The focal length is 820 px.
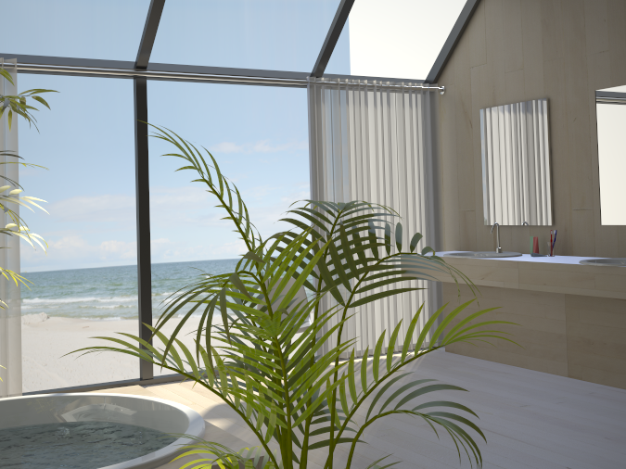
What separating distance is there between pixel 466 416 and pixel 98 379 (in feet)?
39.8

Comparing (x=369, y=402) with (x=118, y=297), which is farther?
(x=118, y=297)

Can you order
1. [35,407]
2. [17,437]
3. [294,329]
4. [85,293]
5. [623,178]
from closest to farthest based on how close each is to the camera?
[294,329] → [17,437] → [35,407] → [623,178] → [85,293]

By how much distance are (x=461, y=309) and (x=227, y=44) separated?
49.4 feet

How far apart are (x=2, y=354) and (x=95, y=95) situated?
442 inches

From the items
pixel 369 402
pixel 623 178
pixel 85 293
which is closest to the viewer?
pixel 369 402

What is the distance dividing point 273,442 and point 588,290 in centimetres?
203

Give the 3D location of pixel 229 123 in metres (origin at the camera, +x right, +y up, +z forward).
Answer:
(-1.66, 2.21, 16.20)

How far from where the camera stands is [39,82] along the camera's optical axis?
14927mm

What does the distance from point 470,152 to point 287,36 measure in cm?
1077

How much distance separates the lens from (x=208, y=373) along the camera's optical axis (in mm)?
1713

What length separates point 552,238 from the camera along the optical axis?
570 centimetres

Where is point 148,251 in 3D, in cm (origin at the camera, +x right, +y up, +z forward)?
(-110, -11, 545)

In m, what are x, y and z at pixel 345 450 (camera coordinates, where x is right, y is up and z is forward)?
(0.15, -1.01, 3.93)

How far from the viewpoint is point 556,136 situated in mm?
5618

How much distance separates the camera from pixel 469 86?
20.7ft

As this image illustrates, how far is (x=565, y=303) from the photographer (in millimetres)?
5468

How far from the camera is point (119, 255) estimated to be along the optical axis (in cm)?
1559

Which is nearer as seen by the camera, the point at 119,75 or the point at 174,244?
the point at 119,75

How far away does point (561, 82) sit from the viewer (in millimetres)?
5557

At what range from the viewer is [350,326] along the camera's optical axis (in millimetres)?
6160

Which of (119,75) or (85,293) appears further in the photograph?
(85,293)

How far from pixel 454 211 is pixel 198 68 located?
233 cm
